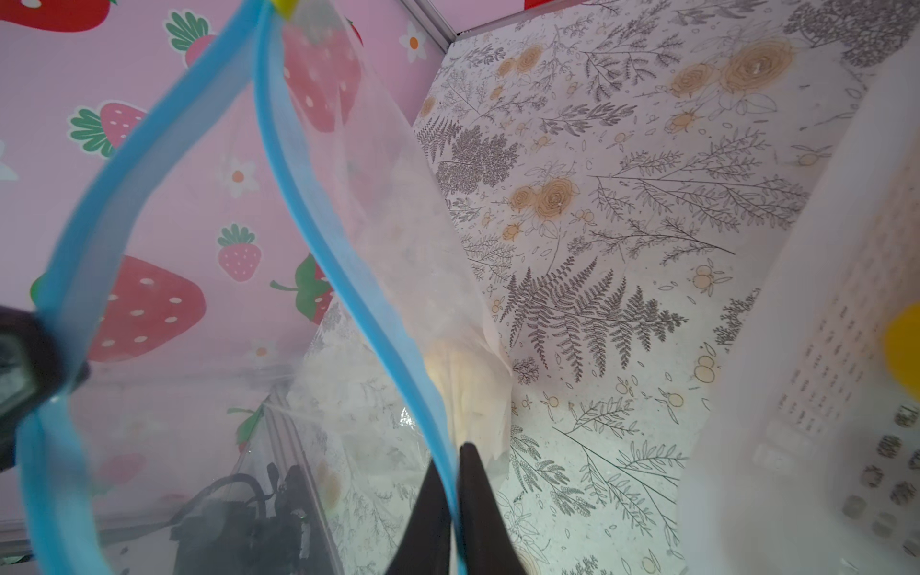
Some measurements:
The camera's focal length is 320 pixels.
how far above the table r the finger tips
~19.3 centimetres
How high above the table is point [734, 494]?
~9.8 centimetres
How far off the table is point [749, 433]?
~10.0 centimetres
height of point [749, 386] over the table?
~10.4 centimetres
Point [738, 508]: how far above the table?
~9.5 centimetres
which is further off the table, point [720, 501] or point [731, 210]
point [720, 501]
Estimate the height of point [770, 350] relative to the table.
~10.3 centimetres
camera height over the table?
~27.2 centimetres
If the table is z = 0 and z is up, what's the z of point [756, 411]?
~10.2 centimetres
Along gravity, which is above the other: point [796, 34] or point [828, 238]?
point [828, 238]
